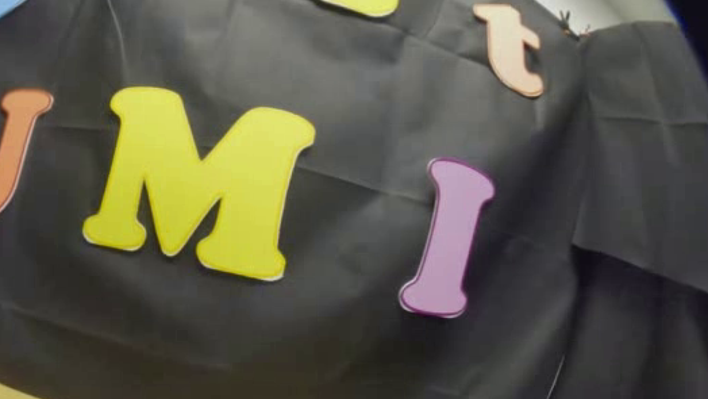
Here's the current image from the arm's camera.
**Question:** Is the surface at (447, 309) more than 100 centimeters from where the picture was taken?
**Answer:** Nope.

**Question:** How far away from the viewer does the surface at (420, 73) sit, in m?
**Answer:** About 0.891 meters.

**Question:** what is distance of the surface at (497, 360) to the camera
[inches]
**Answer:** I'd estimate 35.9 inches.

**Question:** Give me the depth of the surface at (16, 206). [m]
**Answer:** Somewhere near 0.699 meters.

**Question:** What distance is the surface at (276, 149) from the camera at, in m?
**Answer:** Around 0.785 meters.

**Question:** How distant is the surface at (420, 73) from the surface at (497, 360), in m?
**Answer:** Roughly 0.700 meters.

